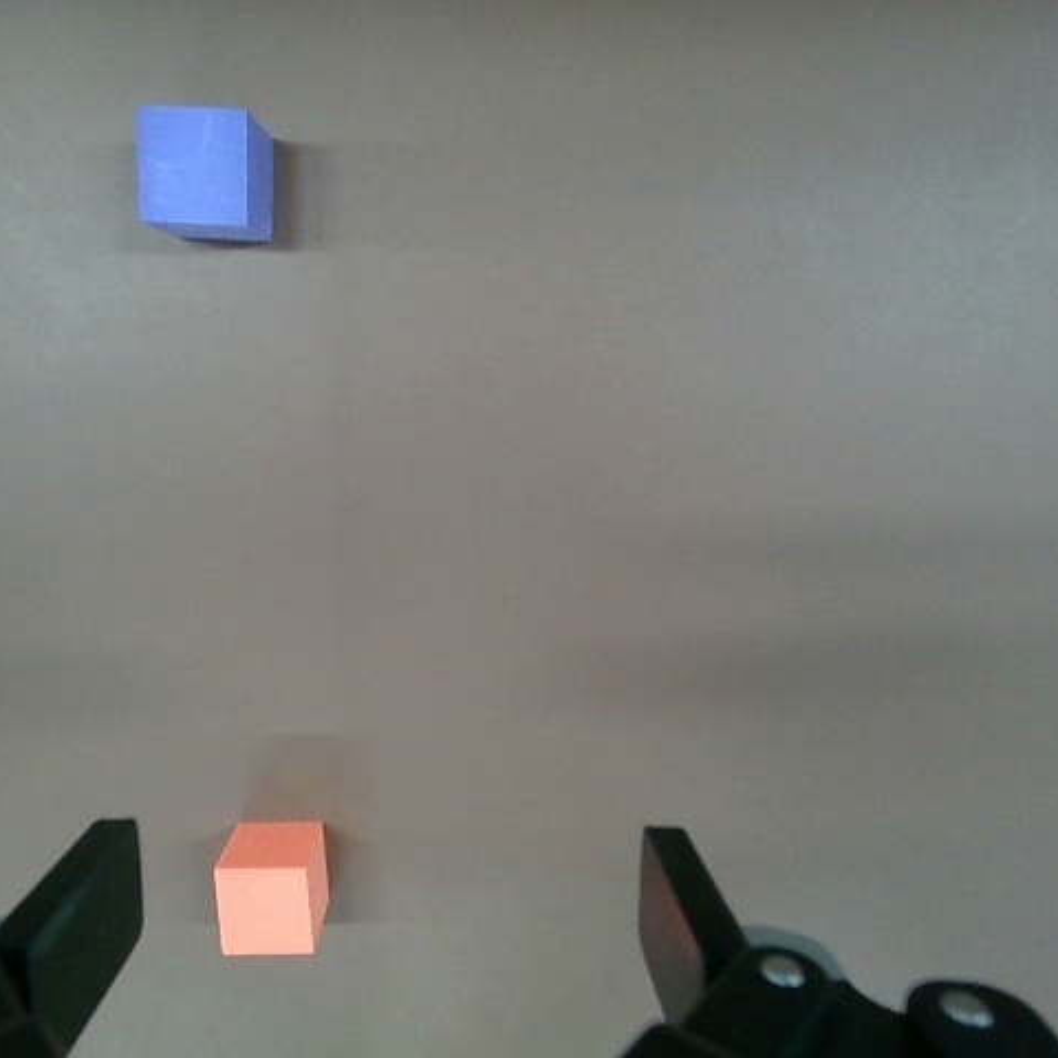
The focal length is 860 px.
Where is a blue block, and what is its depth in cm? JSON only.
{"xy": [201, 155], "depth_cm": 45.8}
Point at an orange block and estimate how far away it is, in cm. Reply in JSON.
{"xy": [270, 871], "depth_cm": 54.4}
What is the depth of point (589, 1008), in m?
0.63
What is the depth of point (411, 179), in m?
0.52
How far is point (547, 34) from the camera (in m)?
0.50
